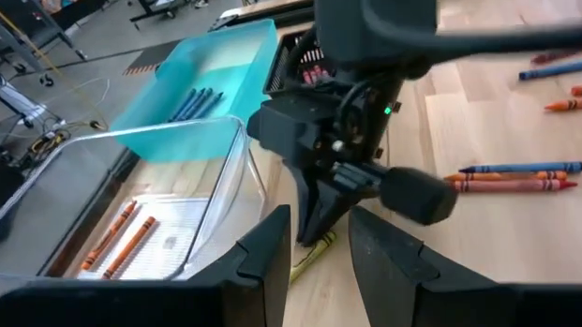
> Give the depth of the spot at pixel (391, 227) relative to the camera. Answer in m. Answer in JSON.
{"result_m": 0.086}
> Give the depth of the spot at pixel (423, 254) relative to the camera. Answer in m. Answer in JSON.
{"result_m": 0.069}
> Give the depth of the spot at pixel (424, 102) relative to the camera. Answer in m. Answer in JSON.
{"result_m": 0.360}
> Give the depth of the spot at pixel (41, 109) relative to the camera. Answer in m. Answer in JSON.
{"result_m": 2.909}
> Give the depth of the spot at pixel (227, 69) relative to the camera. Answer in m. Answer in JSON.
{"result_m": 0.564}
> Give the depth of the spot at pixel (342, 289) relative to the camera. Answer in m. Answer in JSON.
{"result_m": 0.245}
